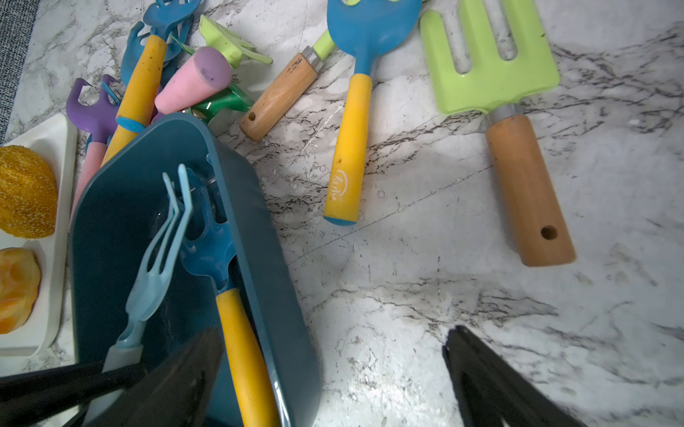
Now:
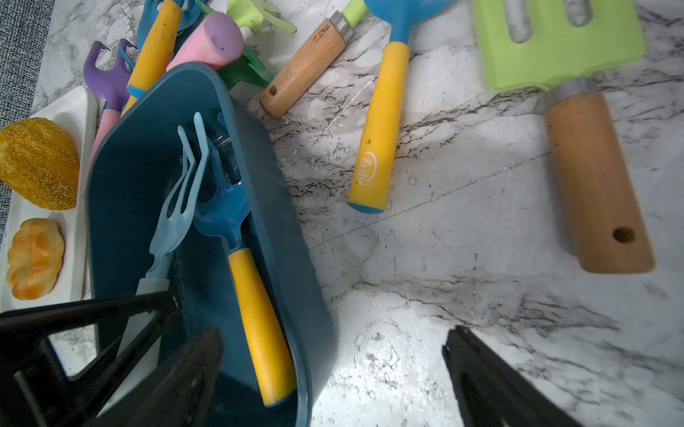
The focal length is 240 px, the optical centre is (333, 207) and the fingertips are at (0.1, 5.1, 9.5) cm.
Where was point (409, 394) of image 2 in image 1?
[387, 392]
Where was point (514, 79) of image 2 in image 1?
[460, 104]
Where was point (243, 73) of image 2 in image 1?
[227, 100]
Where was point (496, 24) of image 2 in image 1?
[443, 58]
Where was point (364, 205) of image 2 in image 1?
[338, 218]
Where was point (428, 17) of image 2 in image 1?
[387, 51]
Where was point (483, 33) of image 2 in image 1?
[433, 65]
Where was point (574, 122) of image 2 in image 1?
[507, 140]
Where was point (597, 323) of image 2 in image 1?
[540, 311]
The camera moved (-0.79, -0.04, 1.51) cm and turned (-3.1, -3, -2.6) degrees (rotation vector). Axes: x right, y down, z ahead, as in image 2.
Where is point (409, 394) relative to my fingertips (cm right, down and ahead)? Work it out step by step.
Match in image 1: (387, 392)
Lens distortion: small
With the camera's turn undone = (387, 392) rotated by (3.1, 3, 2.6) degrees = (390, 377)
Disparity in x = 390 − 409 = -19 px
Pixels from centre = 390 − 333 = 57 px
Depth = (focal length × move right − pixels from centre × move ahead) / disparity = (240 × (-0.79) − 57 × 1.51) / (-19) = (-189.6 − 86.07) / (-19) = -275.67 / (-19) = 14.5 cm
Right of the camera ≈ 4.6 cm
Down from the camera ≈ 10.6 cm
Offset = (right, down, depth) − fingertips = (4.6, 10.6, 14.5) − (0.1, 5.1, 9.5) = (4.5, 5.5, 5.0) cm
Would closing now pinch that exact spot? no
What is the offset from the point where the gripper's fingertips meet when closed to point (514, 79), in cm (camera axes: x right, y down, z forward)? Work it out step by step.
Match in image 1: (460, 104)
Lens distortion: small
With the camera's turn undone = (460, 104) rotated by (3.1, 3, 2.6) degrees = (485, 91)
Disparity in x = 485 − 514 = -29 px
Pixels from centre = 485 − 333 = 152 px
Depth = (focal length × move right − pixels from centre × move ahead) / disparity = (240 × (-0.79) − 152 × 1.51) / (-29) = (-189.6 − 229.52) / (-29) = -419.12 / (-29) = 14.5 cm
Right of the camera ≈ 11.0 cm
Down from the camera ≈ -7.2 cm
Offset = (right, down, depth) − fingertips = (11.0, -7.2, 14.5) − (0.1, 5.1, 9.5) = (10.9, -12.3, 5.0) cm
Would closing now pinch that exact spot? no
